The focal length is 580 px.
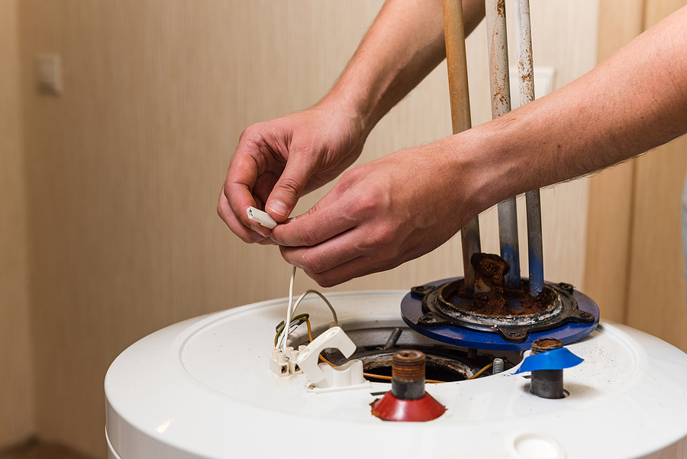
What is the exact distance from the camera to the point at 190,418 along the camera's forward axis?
446 millimetres

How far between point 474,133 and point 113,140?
1202 millimetres

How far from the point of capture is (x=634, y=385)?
48 cm

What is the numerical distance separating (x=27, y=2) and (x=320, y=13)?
2.91 ft

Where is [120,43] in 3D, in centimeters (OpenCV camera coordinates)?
(-55, -46, 144)

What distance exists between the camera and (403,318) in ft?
2.12

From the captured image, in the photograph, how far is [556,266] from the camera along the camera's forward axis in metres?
1.13

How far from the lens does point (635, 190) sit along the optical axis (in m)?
1.01

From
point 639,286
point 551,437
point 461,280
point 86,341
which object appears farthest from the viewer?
point 86,341

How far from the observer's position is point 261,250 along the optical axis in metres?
1.35

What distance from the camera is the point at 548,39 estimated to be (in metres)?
1.05

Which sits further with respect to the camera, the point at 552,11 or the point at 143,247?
the point at 143,247

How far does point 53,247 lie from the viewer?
1.67m

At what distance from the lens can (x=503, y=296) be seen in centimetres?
62

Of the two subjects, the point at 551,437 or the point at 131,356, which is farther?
the point at 131,356

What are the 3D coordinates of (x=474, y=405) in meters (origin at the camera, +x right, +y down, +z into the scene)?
(0.10, 0.14, 0.46)

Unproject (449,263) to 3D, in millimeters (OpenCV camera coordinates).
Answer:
(219, 71, 1201)

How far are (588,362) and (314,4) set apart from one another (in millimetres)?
931

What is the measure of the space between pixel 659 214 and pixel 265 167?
676mm

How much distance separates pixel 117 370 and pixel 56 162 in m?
1.25

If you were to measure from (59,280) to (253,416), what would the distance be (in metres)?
1.46

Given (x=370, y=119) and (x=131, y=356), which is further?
(x=370, y=119)

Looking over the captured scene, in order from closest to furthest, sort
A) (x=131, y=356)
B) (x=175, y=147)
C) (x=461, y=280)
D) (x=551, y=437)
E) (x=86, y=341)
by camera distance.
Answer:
(x=551, y=437) < (x=131, y=356) < (x=461, y=280) < (x=175, y=147) < (x=86, y=341)
